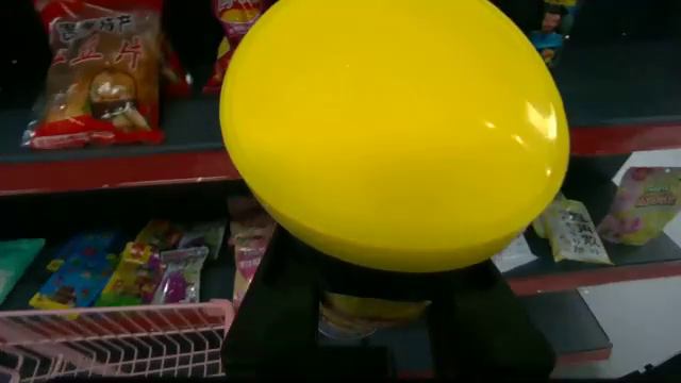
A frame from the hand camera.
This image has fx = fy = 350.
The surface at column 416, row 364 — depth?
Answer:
102.2 cm.
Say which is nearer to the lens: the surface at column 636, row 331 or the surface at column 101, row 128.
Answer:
The surface at column 101, row 128.
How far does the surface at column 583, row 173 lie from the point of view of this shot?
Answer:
99.1 cm.
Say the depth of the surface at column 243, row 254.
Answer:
78.3 cm.
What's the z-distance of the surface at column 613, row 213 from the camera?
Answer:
83.3 cm.
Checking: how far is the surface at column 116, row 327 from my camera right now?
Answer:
53.6 cm.
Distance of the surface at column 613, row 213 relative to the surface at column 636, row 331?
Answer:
72.8 cm.
